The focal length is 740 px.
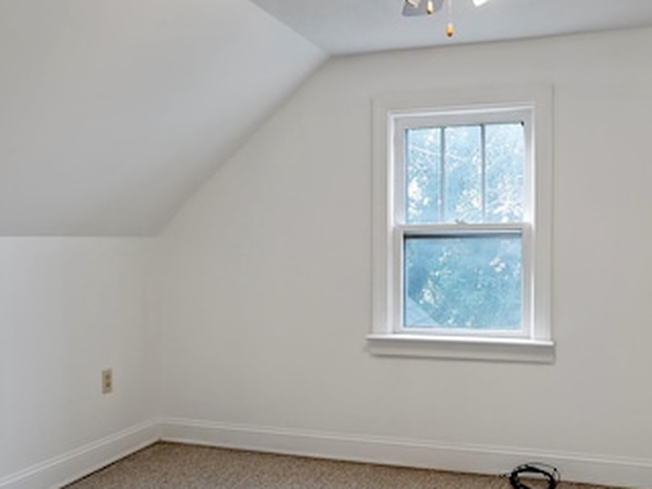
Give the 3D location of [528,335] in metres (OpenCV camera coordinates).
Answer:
(0.99, 0.44, 3.58)

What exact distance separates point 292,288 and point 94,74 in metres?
1.66

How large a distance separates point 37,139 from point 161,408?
76.5 inches

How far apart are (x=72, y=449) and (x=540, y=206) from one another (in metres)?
2.52

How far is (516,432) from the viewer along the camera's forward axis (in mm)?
3541

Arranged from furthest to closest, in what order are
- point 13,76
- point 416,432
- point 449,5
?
point 416,432 → point 449,5 → point 13,76

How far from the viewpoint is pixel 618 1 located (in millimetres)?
3010

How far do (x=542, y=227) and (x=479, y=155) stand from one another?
487mm

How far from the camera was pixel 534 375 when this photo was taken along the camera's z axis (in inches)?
138

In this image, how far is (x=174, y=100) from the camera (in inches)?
127

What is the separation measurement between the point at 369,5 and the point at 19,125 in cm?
144

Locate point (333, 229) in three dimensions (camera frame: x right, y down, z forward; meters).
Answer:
(0.04, -0.08, 3.88)

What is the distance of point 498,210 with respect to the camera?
3.67 m

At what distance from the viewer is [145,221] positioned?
3981 millimetres

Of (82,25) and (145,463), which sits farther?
(145,463)

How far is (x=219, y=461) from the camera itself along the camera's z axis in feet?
12.4

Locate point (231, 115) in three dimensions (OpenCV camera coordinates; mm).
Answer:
(-469, -640, 3680)

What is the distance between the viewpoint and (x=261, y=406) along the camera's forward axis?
13.1 ft

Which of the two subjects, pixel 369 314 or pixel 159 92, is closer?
pixel 159 92

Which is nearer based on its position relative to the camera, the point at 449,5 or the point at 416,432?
the point at 449,5

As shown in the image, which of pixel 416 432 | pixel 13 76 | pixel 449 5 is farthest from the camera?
pixel 416 432

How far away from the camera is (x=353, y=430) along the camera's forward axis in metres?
3.82

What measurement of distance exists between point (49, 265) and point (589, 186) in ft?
8.32
